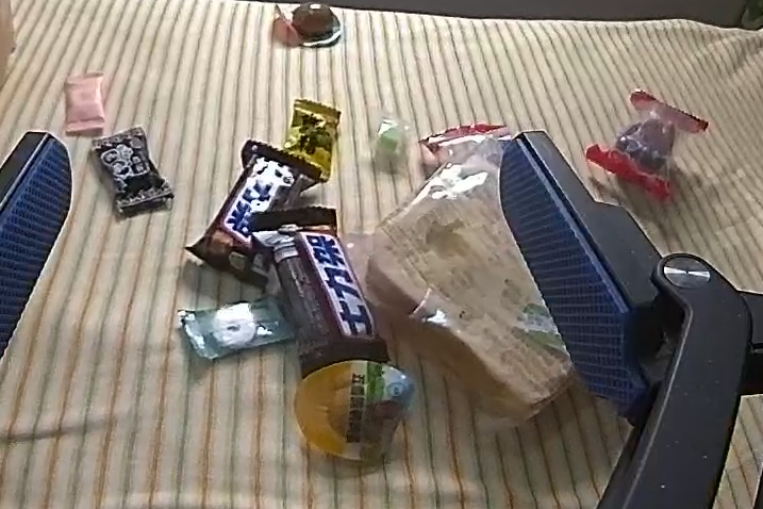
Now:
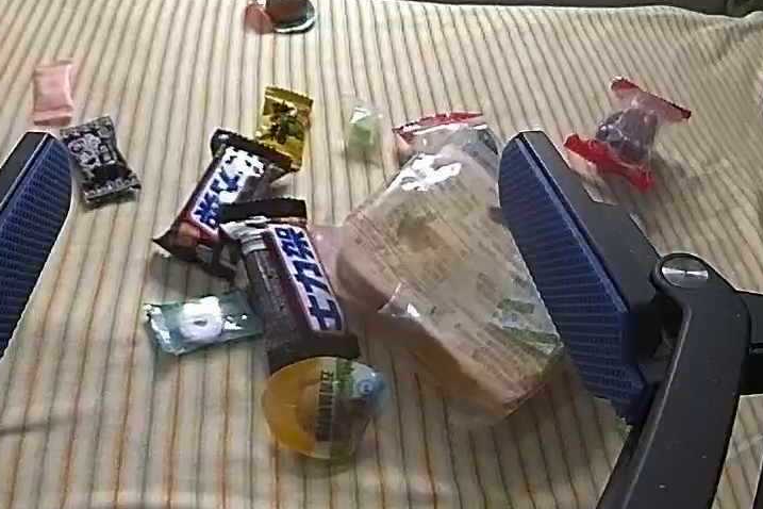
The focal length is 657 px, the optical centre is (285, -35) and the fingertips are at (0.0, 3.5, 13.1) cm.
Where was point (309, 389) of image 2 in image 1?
[340, 391]
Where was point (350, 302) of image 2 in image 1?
[380, 308]
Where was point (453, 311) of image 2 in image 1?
[481, 316]
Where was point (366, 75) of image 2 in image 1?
[392, 87]
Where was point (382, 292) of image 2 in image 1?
[412, 297]
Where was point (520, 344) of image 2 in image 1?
[545, 347]
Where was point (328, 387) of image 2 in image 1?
[359, 389]
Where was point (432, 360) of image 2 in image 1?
[460, 364]
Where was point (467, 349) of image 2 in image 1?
[495, 353]
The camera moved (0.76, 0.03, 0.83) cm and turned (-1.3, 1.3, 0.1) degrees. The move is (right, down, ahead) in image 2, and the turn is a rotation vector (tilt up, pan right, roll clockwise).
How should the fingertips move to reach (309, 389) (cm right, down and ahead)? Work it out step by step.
In image 1: (340, 391)
Lens distortion: too large to triangulate
Estimated depth ≈ 20.0 cm
Right of the camera ≈ 0.8 cm
Down from the camera ≈ 15.2 cm
Offset = (right, down, depth) − fingertips = (0.8, 15.2, 20.0) − (0.0, 3.5, 13.1) = (0.8, 11.7, 6.9) cm
If I closed now, would that point be between the fingertips? no
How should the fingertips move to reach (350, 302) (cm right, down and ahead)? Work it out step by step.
In image 1: (380, 308)
Lens distortion: too large to triangulate
Estimated depth ≈ 24.1 cm
Right of the camera ≈ 2.6 cm
Down from the camera ≈ 13.7 cm
Offset = (right, down, depth) − fingertips = (2.6, 13.7, 24.1) − (0.0, 3.5, 13.1) = (2.6, 10.2, 11.0) cm
If I closed now, would that point be between the fingertips? no
